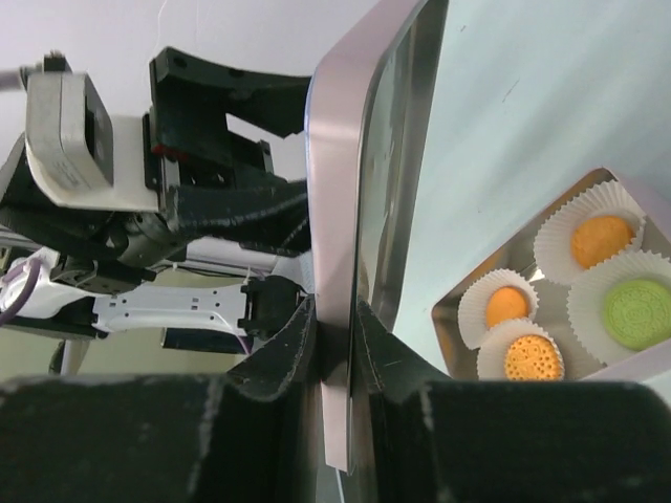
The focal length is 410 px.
At what distance from the camera does pixel (x=225, y=162) appear? Tell me briefly. Answer: The z-distance from the camera to pixel (x=225, y=162) is 252 millimetres.
What's the z-distance of pixel (x=615, y=261) from the camera? Tell me briefly. Answer: Judging by eye, pixel (x=615, y=261) is 270 millimetres from the camera.
Give me the range from the camera to pixel (x=458, y=220). Tell me briefly. Answer: The camera sees pixel (x=458, y=220) at a depth of 445 millimetres.
Pixel (x=412, y=240) — depth? Tell me briefly. Answer: From the lens, pixel (x=412, y=240) is about 514 millimetres away.
Give me the range from the camera to pixel (x=472, y=181). Tell me briefly. Answer: The distance between the lens and pixel (x=472, y=181) is 437 millimetres.
Find the distance between pixel (x=255, y=41) and the camera. Tell me briefly. Answer: Measured from the camera, pixel (x=255, y=41) is 605 millimetres away.
Please estimate how far pixel (x=615, y=261) lies from pixel (x=255, y=41). Tell me briefly. Answer: The straight-line distance between pixel (x=615, y=261) and pixel (x=255, y=41) is 558 millimetres.
